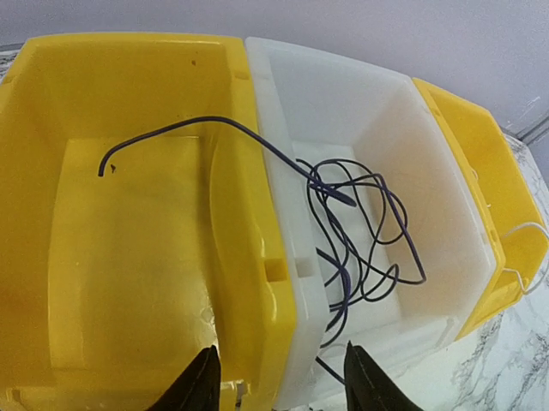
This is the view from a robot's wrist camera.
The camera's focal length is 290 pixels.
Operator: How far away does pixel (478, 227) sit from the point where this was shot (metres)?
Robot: 0.132 m
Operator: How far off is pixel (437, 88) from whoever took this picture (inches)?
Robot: 7.4 in
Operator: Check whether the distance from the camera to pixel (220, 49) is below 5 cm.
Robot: no
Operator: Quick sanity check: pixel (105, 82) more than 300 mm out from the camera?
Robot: no
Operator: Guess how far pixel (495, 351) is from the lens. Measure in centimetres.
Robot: 19.9 cm
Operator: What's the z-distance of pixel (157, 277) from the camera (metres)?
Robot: 0.145 m
